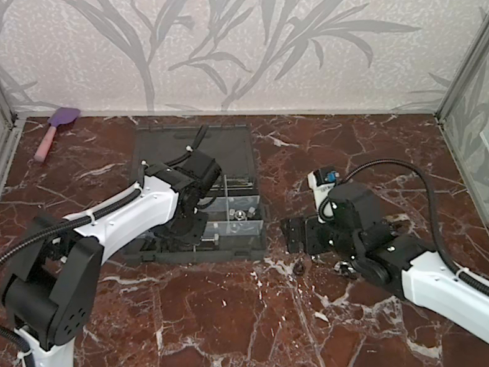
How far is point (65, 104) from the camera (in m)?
1.26
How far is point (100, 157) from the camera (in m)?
1.15
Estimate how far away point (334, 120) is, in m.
1.23
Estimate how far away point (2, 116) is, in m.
1.24
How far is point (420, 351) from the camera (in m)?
0.85
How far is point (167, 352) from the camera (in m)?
0.85
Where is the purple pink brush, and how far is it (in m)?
(64, 114), 1.255 m
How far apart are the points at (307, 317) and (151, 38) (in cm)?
71.3
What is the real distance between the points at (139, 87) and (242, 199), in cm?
42.8
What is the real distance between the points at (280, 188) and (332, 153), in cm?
19.2
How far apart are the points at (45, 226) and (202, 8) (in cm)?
69.3
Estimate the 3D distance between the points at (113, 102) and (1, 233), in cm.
44.7
